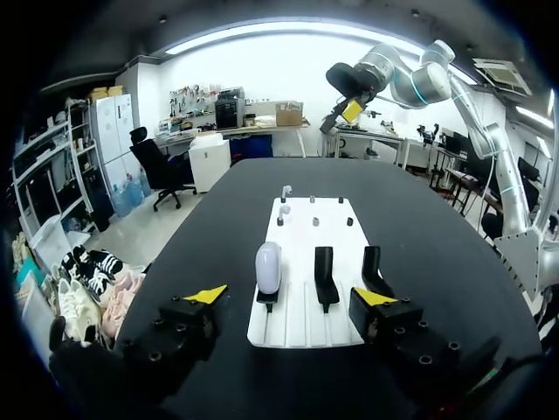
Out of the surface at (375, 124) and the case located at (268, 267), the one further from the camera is the surface at (375, 124).
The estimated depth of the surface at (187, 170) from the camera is 85.3 in.
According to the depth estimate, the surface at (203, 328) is 2.6 in from the camera.
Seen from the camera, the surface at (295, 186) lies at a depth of 18.4 in.
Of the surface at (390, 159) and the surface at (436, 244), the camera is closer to the surface at (436, 244).
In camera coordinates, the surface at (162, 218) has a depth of 70.0 in.
